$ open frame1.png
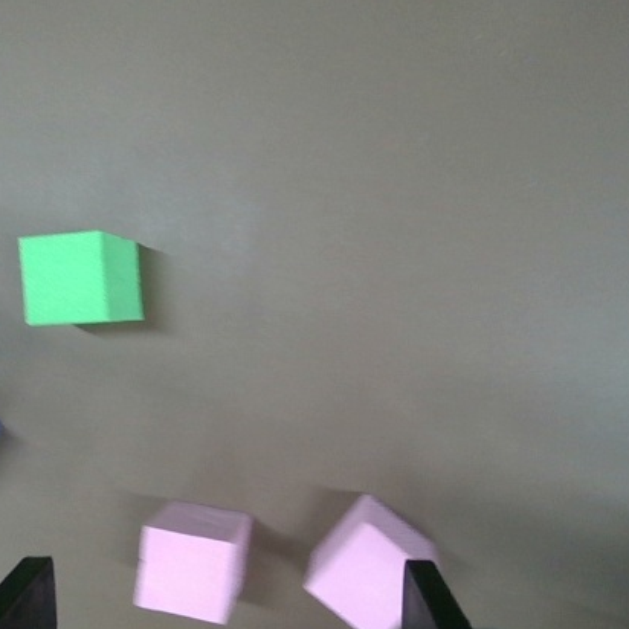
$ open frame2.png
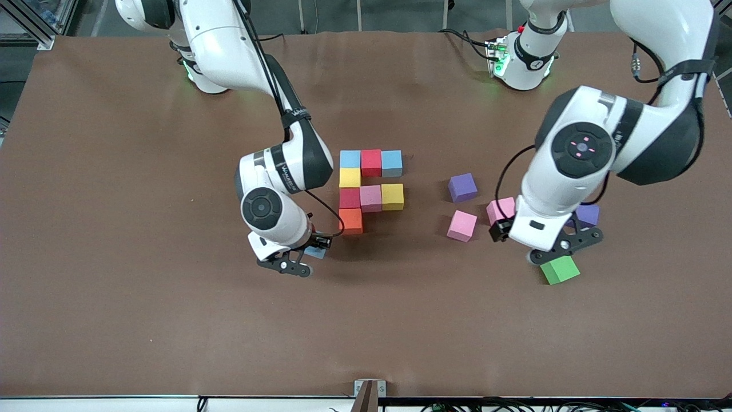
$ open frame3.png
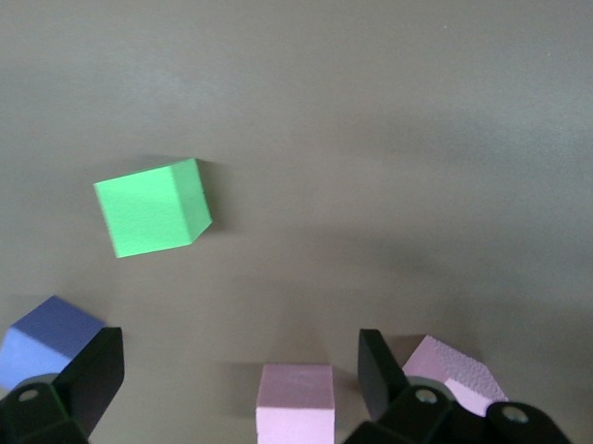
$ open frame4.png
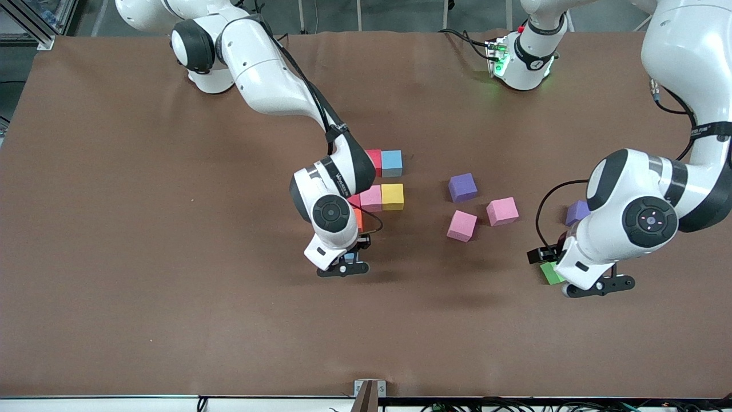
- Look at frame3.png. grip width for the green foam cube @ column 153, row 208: 8.1 cm
